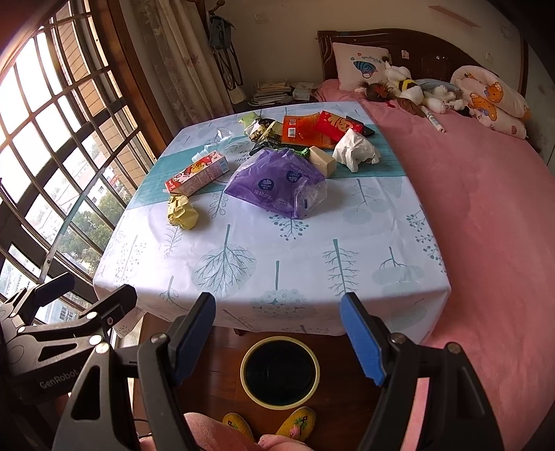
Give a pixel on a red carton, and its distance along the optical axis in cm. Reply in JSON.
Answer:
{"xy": [198, 173], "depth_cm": 39.5}

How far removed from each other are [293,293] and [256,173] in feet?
0.615

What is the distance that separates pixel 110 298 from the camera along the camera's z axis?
0.330ft

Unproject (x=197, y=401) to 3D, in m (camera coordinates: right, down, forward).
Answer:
(-0.373, 0.746, 0.708)

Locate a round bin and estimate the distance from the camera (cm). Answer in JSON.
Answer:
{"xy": [279, 371], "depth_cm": 71.1}

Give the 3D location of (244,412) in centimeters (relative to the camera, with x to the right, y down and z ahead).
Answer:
(-14.5, 73.3, 66.5)

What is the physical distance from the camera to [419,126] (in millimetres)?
698

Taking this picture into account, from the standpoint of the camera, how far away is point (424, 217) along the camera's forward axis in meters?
0.283

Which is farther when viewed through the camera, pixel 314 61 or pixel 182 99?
pixel 314 61

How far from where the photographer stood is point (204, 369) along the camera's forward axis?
31.50 inches

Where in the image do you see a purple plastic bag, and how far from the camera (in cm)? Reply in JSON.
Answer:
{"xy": [278, 184], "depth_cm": 32.5}

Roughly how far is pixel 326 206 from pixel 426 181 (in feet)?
1.374

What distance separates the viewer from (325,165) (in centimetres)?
34.5

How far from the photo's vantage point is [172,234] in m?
0.361

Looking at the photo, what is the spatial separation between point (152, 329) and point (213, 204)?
2.135ft

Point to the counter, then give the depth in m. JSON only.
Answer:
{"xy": [278, 264], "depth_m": 0.287}

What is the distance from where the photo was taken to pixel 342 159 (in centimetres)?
36.4

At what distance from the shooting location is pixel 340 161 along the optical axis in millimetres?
371

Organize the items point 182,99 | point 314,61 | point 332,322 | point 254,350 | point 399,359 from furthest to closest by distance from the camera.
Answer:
point 314,61, point 182,99, point 254,350, point 332,322, point 399,359

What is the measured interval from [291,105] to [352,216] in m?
0.530

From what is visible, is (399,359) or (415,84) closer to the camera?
(399,359)
